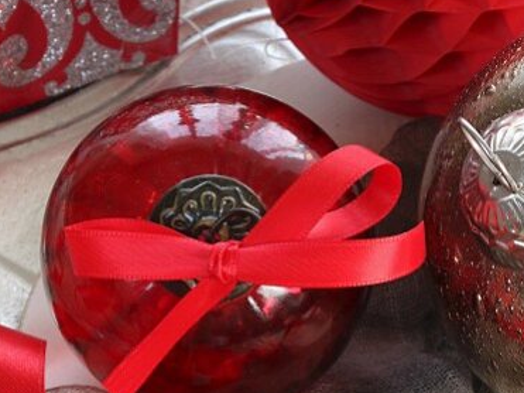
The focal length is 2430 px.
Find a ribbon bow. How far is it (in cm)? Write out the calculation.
Location: (259, 256)
Endpoints: (81, 274), (391, 209)
Size in pixels = sqrt((391 - 81)^2 + (274 - 209)^2) = 317 px
Physical size: about 7.4 cm
Depth = focal length * physical size / size in pixels = 2430 * 7.4 / 317 = 56.7 cm
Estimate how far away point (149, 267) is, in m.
0.566
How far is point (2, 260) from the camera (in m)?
0.663
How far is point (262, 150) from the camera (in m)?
0.595
